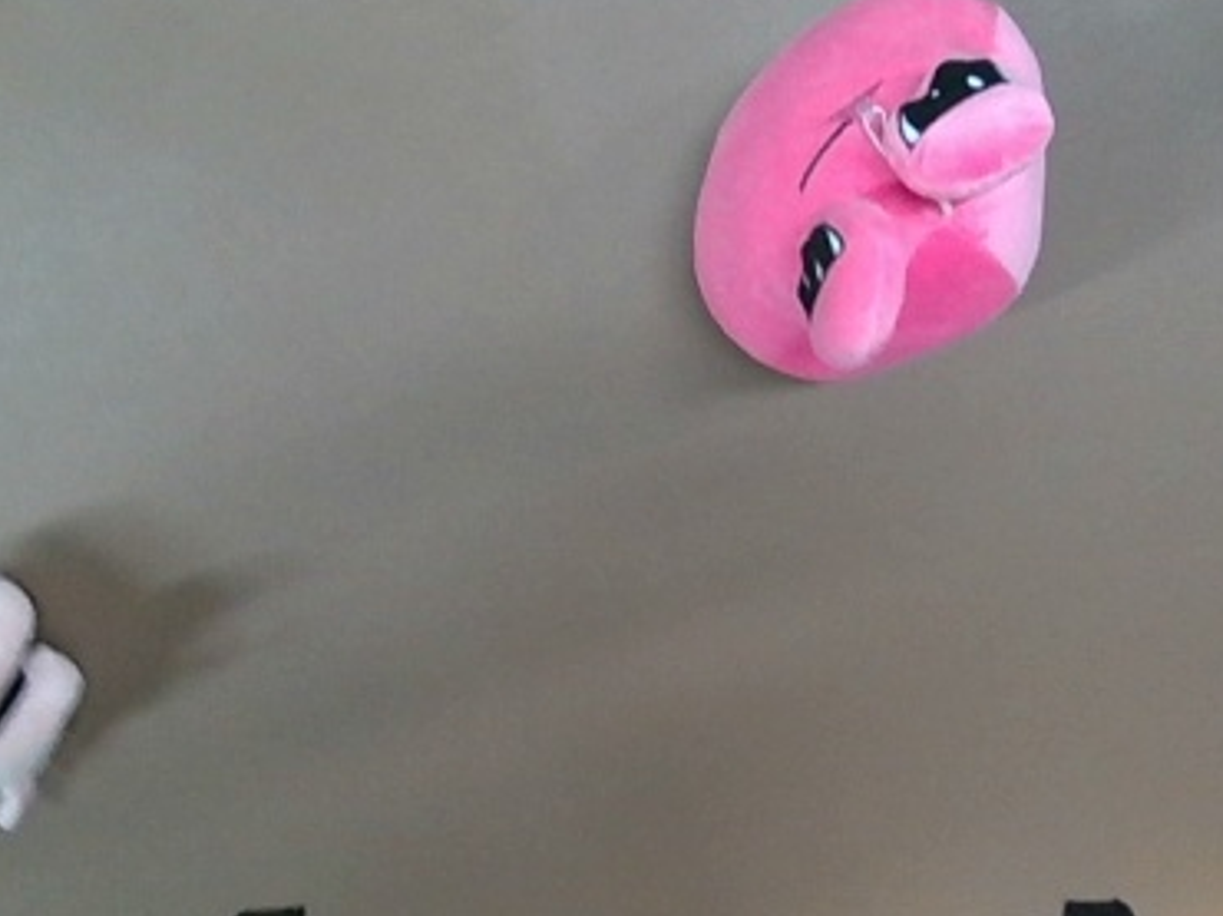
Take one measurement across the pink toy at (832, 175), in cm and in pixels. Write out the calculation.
Real size ≈ 14.6 cm
Opposite edges: (713, 161), (1038, 201)
Apparent size = √((1038 - 713)² + (201 - 161)²) = 327 px
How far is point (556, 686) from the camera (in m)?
0.737
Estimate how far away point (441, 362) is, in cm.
68.6
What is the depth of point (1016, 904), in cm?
76.8
